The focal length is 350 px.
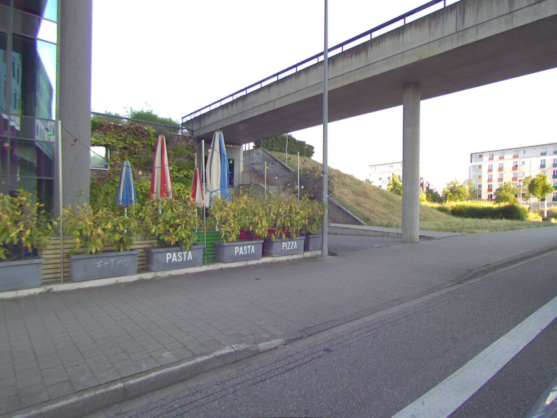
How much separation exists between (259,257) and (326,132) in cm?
352

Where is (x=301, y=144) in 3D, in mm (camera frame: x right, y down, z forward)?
(2058, -5532, 30688)

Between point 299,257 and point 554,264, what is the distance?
626 centimetres

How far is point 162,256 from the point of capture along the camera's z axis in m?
6.50

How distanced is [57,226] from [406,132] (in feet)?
35.6

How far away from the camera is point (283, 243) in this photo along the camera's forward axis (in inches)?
325

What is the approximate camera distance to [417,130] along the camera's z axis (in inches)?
477

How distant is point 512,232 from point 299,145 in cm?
1854

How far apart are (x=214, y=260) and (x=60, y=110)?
4467 millimetres

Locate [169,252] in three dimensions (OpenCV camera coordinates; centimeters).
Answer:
(-204, 78, 657)

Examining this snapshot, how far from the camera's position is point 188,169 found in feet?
70.6

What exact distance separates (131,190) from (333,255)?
10915mm

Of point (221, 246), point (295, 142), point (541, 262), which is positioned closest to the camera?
point (221, 246)

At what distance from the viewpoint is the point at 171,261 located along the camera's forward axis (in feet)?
21.6

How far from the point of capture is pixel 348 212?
67.6 ft

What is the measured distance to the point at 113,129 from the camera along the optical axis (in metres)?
18.7

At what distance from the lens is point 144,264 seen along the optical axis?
6795 mm

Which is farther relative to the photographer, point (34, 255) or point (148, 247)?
point (148, 247)

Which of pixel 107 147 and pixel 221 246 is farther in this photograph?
pixel 107 147

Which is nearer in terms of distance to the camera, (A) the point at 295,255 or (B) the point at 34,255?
(B) the point at 34,255

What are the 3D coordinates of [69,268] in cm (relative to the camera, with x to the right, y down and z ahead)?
(-351, 96, 597)

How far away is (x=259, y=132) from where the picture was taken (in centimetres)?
2079

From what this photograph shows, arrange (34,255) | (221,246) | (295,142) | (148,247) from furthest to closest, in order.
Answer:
(295,142) → (221,246) → (148,247) → (34,255)
